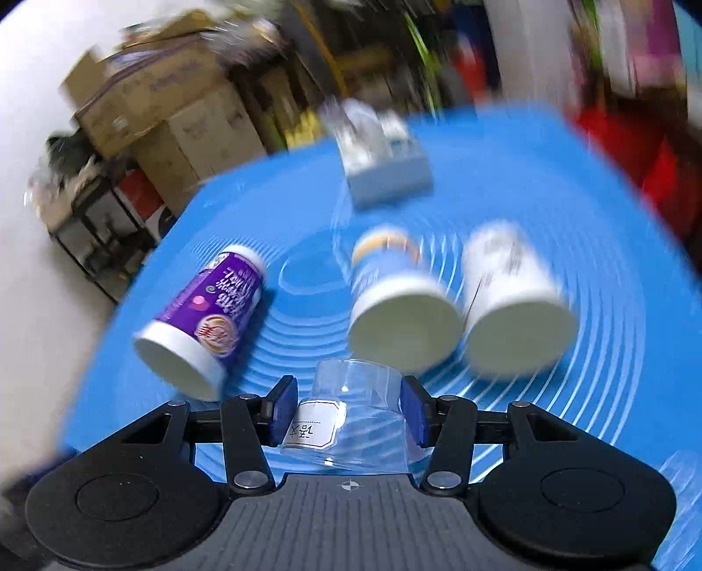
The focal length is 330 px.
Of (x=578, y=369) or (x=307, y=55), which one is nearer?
(x=578, y=369)

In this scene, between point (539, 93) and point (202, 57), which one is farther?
point (539, 93)

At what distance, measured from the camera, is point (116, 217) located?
986mm

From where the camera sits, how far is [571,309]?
0.13m

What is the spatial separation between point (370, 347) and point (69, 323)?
4.771 ft

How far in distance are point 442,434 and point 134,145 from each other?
4.017 feet

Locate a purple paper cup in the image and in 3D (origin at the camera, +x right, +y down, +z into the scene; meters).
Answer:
[206, 316], at (-0.103, 0.006, 0.219)

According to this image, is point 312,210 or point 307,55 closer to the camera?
point 312,210

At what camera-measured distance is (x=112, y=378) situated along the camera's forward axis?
11.64 inches

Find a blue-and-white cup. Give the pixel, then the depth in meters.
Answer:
(395, 303), 0.160 meters

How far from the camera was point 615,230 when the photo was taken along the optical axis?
0.21 metres

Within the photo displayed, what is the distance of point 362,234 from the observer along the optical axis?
0.30 meters

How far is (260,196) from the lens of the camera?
44.5 cm

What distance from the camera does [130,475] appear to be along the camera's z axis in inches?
1.91

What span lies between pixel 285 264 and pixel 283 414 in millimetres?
225

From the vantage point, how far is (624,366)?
146 millimetres

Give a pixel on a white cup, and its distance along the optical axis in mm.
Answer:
[513, 308], 136 mm

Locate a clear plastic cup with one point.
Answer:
[351,422]

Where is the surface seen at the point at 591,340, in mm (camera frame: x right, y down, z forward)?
(152, 20, 165)

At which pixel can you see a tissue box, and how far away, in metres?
(382, 163), 0.310 metres

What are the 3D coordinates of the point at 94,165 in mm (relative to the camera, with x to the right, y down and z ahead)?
(-881, -493, 790)

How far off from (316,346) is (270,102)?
4.783 feet
